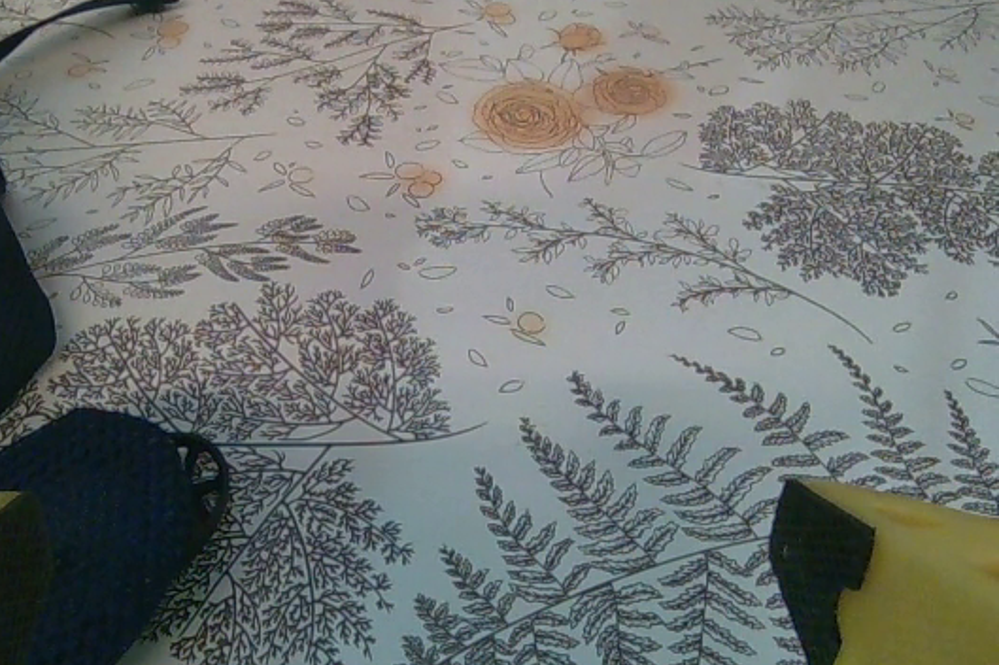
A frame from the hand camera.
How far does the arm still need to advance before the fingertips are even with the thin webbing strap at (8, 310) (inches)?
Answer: approximately 3.9 inches
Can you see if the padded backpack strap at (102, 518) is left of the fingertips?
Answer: yep
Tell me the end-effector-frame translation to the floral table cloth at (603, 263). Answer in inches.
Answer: right by 2.4 inches; down by 1.1 inches; forward by 5.1 inches
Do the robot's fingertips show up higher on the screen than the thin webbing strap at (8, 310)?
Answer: nope
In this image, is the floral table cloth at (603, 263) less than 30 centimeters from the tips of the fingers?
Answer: yep
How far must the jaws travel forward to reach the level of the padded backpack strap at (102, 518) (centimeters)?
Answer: approximately 4.2 centimeters
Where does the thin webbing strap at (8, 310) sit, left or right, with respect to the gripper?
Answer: left
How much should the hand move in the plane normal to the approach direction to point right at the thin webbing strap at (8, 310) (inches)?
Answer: left by 4.1 inches; down by 1.0 inches
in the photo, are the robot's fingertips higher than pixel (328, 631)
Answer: yep
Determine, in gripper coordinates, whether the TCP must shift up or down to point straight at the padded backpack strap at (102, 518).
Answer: down
